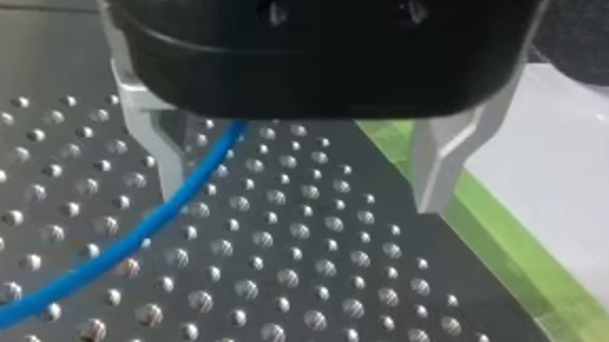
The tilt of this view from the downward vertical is 54°.
